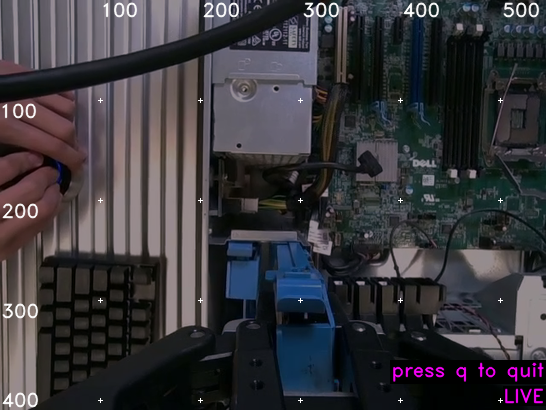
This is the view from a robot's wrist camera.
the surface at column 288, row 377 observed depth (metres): 0.115
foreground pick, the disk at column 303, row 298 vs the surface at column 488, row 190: disk at column 303, row 298
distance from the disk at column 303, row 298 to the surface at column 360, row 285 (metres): 0.191
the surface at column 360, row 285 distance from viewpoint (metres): 0.295
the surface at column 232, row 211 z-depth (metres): 0.248
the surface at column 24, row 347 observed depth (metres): 0.388
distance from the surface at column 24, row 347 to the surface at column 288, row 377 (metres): 0.414
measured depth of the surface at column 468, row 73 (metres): 0.355
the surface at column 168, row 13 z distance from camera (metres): 0.373
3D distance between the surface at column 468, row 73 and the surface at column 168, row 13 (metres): 0.335
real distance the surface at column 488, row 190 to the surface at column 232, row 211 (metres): 0.295
